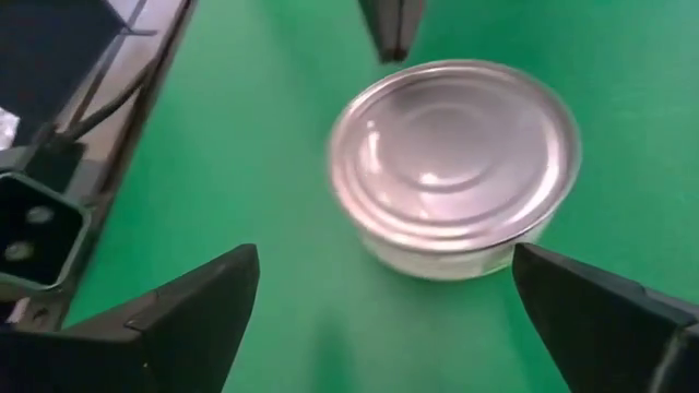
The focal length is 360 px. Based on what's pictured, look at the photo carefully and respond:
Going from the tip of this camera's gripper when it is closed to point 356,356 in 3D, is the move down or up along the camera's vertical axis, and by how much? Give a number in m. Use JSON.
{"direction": "down", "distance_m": 0.040}

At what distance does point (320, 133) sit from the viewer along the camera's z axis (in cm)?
19.1

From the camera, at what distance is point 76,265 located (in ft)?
0.60

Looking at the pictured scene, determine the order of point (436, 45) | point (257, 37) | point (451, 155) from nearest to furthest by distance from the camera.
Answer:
point (451, 155)
point (436, 45)
point (257, 37)

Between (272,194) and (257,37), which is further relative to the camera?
(257,37)

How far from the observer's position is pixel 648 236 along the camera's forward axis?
0.13 m

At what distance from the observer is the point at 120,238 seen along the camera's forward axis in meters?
0.19

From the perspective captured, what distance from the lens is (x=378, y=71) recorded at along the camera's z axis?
0.20m

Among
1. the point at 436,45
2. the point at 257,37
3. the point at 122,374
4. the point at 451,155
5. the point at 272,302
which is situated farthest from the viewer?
the point at 257,37

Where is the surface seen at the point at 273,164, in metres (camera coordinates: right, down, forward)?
(-0.042, -0.018, 0.188)

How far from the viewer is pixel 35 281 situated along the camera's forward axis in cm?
16.4

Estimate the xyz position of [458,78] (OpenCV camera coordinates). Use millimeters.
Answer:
(37, -43, 126)

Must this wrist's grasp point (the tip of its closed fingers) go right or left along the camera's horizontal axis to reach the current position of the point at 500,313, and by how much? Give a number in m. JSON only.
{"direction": "right", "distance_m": 0.042}

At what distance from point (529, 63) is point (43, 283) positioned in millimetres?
260

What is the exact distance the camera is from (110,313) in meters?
0.07

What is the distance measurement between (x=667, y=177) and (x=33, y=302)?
0.946ft

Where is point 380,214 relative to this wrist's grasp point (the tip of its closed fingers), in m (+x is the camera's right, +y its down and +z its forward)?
(-0.003, -0.014, -0.004)

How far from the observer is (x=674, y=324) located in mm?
59

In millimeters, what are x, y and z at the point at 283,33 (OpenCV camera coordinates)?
(-49, -115, 247)

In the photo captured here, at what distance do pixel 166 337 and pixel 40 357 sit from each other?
0.078 ft

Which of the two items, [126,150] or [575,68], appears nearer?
[575,68]

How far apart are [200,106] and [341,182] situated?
6.20 inches

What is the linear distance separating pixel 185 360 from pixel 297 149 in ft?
0.44

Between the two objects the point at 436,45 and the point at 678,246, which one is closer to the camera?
the point at 678,246

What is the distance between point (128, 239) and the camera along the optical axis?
0.18 meters

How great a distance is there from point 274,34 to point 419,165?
189 millimetres

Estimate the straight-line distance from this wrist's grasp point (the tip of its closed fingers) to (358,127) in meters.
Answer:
0.05
